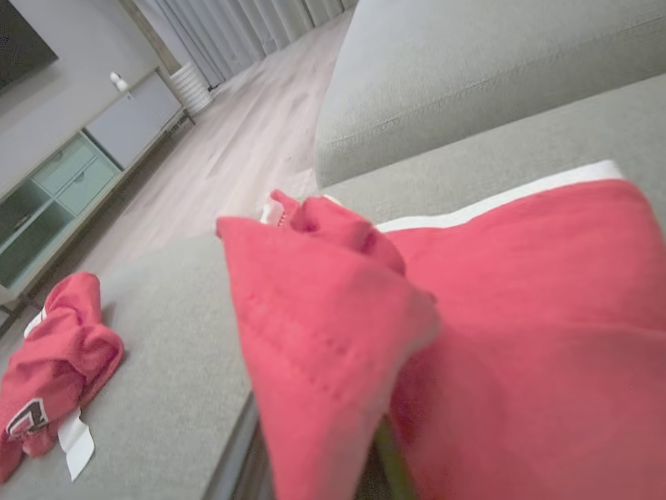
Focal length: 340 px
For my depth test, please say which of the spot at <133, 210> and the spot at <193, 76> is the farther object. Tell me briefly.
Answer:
The spot at <193, 76>, I'd say.
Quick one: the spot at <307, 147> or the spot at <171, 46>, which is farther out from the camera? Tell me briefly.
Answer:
I think the spot at <171, 46>.
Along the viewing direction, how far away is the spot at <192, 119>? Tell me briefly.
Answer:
About 9.7 feet.
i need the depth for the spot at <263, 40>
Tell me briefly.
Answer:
About 11.2 feet from the camera.
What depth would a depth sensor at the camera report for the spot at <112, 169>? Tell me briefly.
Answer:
I'd say 6.9 feet.
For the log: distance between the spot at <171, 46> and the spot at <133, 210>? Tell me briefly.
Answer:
Looks like 6.6 feet.
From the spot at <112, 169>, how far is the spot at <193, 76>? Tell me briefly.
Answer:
It comes to 4.5 feet.
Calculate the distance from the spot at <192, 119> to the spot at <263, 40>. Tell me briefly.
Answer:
About 3.8 feet apart.
